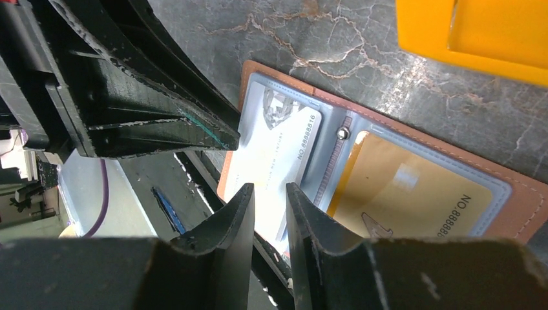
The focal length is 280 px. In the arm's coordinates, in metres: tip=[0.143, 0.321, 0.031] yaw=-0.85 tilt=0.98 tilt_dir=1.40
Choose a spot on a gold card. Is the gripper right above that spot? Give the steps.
Gold card: pixel (400, 198)
Going straight down, the gripper lands at: (294, 180)
Gap right in the image ≈ 0.060 m
Gap up in the image ≈ 0.003 m
Image right, in the arm's axes = (cos(yaw), sin(yaw)) = (cos(-0.85), sin(-0.85)) = (0.660, -0.751)
Image up, in the arm's axes = (-sin(yaw), cos(yaw)) = (0.751, 0.660)
Move = gap right × image right + gap up × image up = 0.060 × (0.660, -0.751) + 0.003 × (0.751, 0.660) = (0.042, -0.043) m
New position = tip + move = (0.143, 0.321) + (0.042, -0.043) = (0.185, 0.278) m
Length of the move = √(0.042² + (-0.043)²) = 0.060 m
Lined up (within 0.02 m)? 0.060 ≥ 0.02, so no
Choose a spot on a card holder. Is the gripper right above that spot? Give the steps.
Card holder: pixel (421, 161)
Going straight down, the gripper lands at: (294, 180)
Gap right in the image ≈ 0.067 m
Gap up in the image ≈ 0.021 m
Image right, in the arm's axes = (cos(yaw), sin(yaw)) = (cos(-0.85), sin(-0.85)) = (0.660, -0.751)
Image up, in the arm's axes = (-sin(yaw), cos(yaw)) = (0.751, 0.660)
Move = gap right × image right + gap up × image up = 0.067 × (0.660, -0.751) + 0.021 × (0.751, 0.660) = (0.060, -0.036) m
New position = tip + move = (0.143, 0.321) + (0.060, -0.036) = (0.203, 0.285) m
Length of the move = √(0.060² + (-0.036)²) = 0.070 m
Lined up (within 0.02 m)? 0.070 ≥ 0.02, so no
